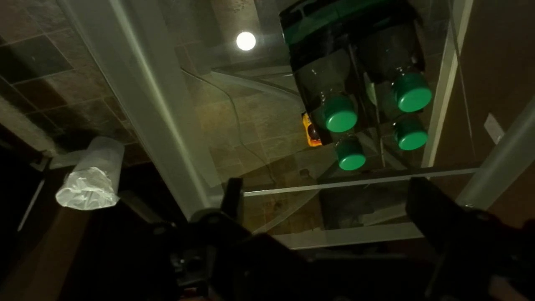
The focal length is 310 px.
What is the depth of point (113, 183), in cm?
142.0
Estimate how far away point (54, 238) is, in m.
1.372
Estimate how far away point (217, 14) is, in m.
0.363
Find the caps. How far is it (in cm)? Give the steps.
Pixel: (411, 98)
Opposite edges: (401, 72), (419, 110)
Apparent size = √((419 − 401)² + (110 − 72)²) = 42 px
Real size ≈ 3.2 cm
Distance = focal length × real size / apparent size = 310 × 3.2 / 42 = 23.6 cm
